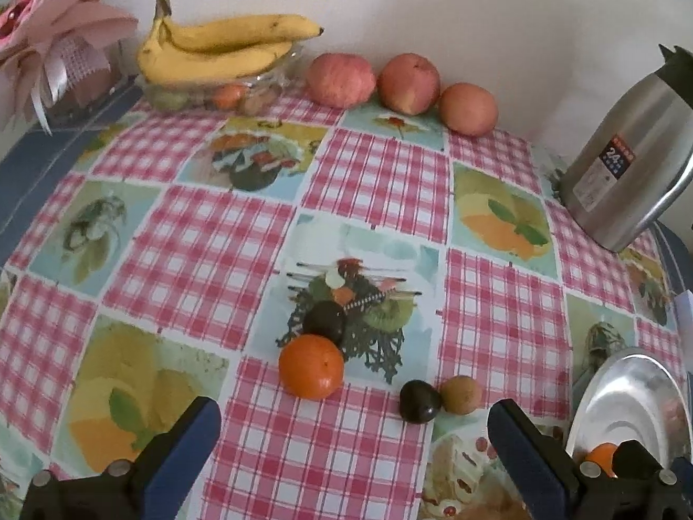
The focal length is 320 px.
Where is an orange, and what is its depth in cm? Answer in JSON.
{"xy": [311, 366], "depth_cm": 16.5}
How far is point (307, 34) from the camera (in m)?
0.260
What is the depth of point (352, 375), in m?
0.195
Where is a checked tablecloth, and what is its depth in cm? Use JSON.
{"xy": [371, 182], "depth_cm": 26.6}
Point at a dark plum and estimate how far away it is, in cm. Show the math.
Location: (325, 322)
Edges: (306, 313), (345, 329)
Apparent size = √((345 - 306)² + (329 - 313)²) = 42 px
Real size ≈ 2.5 cm
Distance = focal length · real size / apparent size = 320 · 2.5 / 42 = 19.0 cm
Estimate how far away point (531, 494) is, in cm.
7.0
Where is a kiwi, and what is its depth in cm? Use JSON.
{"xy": [461, 395], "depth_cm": 17.6}
